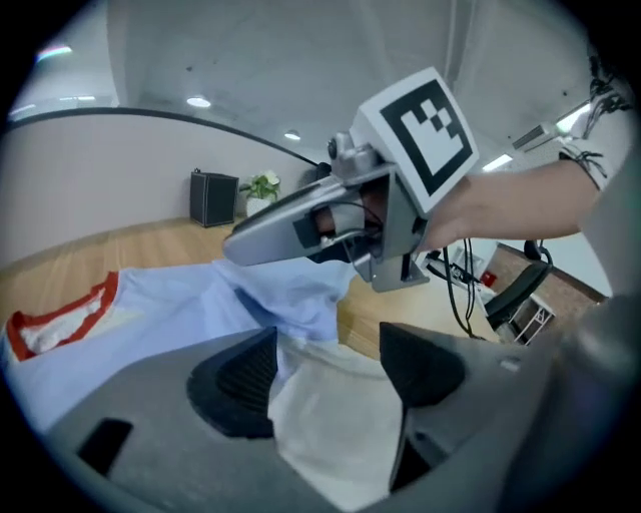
Input: Depth of the point at (x=396, y=282) from the viewer? Use cm.
Output: 14.2
Input: I want to know how far the point at (x=194, y=195) is from the point at (x=258, y=299). Use cm.
Output: 32.5
Input: Which has the lower depth value, the point at (x=274, y=388) or the point at (x=258, y=299)?
Output: point at (x=274, y=388)
Input: Please tell me the depth of the point at (x=362, y=319) as seen from the camera. Use cm.
Output: 19.2
Input: Straight-line distance, the point at (x=348, y=391) to the point at (x=274, y=388)? Use cm.
Output: 5.8
Input: The point at (x=194, y=195) is how far from the camera? Use cm.
Output: 27.8
Input: Camera distance of the point at (x=447, y=238)? Use cm.
Output: 11.7
